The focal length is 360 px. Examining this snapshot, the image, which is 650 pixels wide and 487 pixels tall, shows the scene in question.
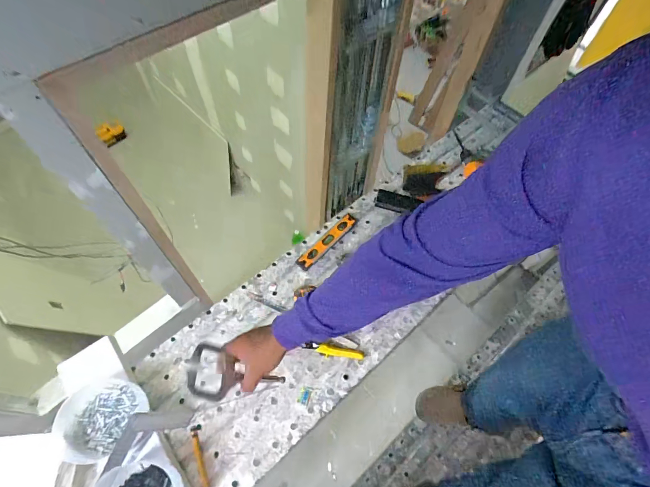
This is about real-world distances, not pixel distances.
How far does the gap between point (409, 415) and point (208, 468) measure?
76.80 inches

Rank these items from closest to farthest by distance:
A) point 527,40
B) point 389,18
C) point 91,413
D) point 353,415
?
point 91,413 → point 389,18 → point 527,40 → point 353,415

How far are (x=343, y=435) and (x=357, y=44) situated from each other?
2150 millimetres

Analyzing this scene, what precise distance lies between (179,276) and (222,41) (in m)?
1.228

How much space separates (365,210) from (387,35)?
69.6cm

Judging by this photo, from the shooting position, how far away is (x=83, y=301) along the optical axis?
2.119m

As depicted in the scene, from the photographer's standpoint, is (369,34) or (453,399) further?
(369,34)

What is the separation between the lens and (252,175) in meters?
2.839

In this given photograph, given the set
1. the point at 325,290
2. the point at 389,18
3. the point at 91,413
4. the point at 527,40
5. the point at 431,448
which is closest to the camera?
the point at 325,290

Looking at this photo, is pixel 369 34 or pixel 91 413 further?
pixel 369 34

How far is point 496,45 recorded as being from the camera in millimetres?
1653

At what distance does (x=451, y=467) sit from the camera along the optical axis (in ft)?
3.616

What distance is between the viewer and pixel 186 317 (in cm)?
147.0

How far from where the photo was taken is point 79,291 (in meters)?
2.100

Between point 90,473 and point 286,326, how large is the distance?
0.592m

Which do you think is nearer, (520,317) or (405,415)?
(520,317)

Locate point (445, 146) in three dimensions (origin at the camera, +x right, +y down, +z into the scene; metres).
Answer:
(0.401, -0.325, 1.201)

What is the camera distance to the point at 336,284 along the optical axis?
494 mm

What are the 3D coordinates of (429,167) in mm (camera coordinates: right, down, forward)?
(326, -236, 1122)

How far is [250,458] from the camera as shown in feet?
2.484

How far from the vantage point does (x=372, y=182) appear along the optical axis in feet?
7.194

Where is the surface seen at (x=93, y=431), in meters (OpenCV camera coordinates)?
(-0.472, 0.383, 0.733)

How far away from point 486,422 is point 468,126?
98.5cm
